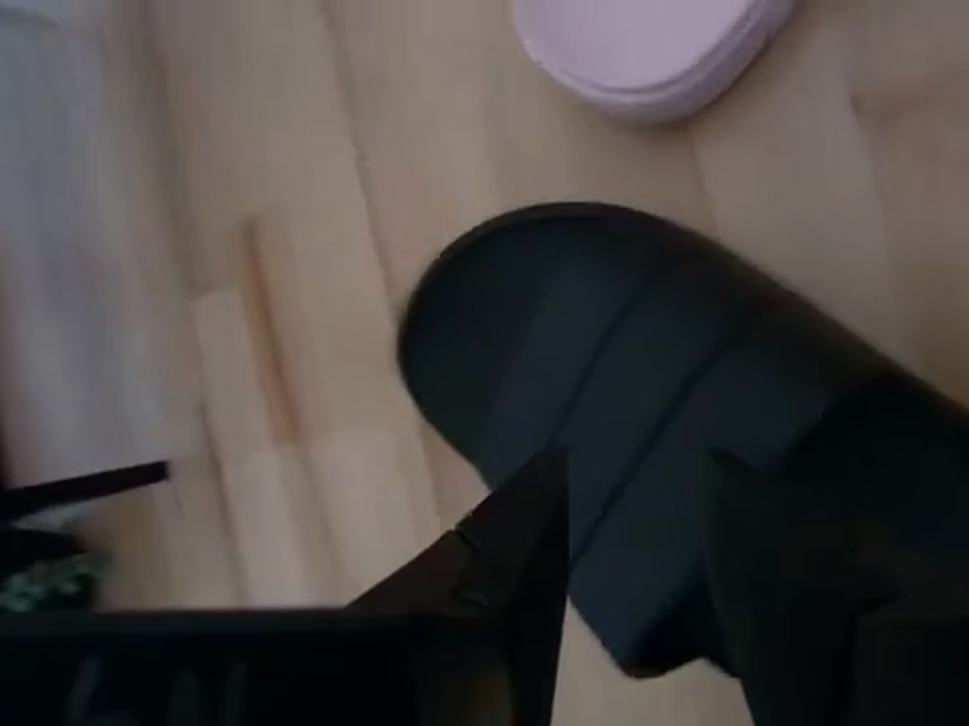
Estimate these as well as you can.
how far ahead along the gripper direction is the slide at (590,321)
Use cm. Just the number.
8.6
